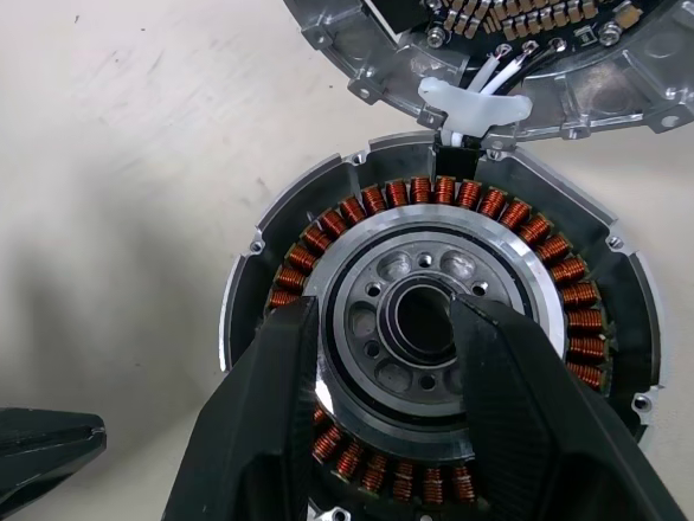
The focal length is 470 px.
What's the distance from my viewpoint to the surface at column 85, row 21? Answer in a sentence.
It's 20.3cm away.
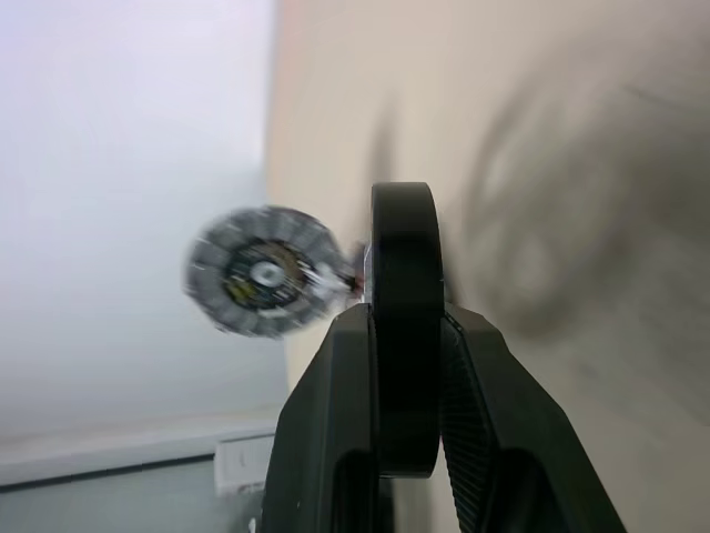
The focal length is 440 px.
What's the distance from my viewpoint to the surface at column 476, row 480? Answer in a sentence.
It's 6.7cm away.
